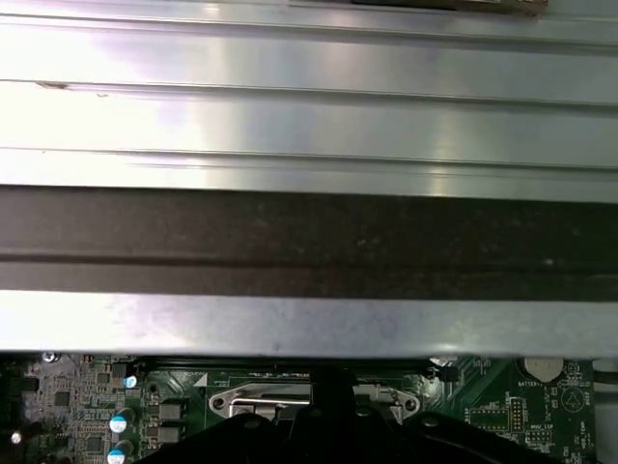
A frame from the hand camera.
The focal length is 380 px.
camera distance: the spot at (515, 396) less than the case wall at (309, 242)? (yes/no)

no

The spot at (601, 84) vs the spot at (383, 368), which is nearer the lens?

the spot at (383, 368)

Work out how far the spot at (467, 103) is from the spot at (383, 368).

162mm

